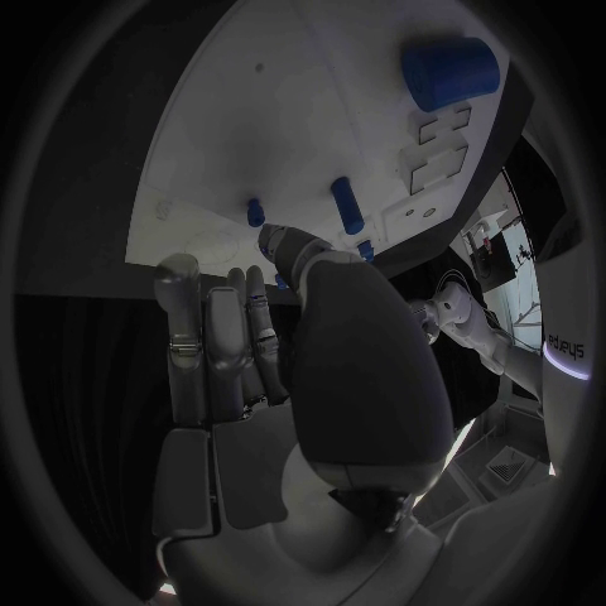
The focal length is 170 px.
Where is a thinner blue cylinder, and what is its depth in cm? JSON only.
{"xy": [347, 207], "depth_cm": 11.8}
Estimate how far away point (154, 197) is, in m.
0.085
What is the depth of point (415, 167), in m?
0.110
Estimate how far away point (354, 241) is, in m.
0.246
